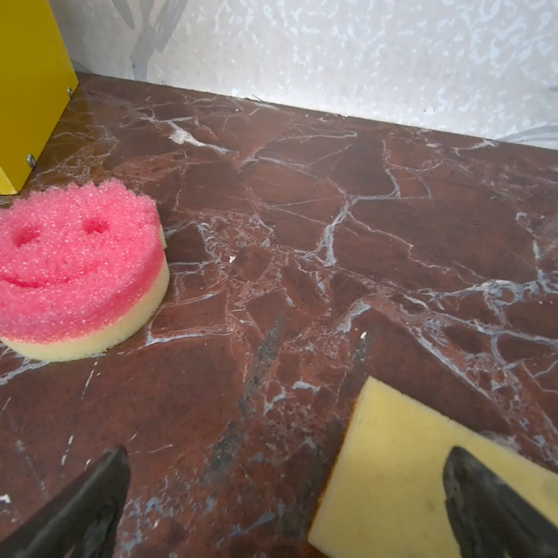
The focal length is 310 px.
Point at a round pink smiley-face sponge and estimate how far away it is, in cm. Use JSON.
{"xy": [60, 275], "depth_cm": 16.4}
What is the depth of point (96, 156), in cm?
28.6
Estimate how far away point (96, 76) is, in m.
0.386
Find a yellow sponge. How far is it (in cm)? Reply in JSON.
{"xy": [382, 508], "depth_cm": 12.8}
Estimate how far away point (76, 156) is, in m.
0.283
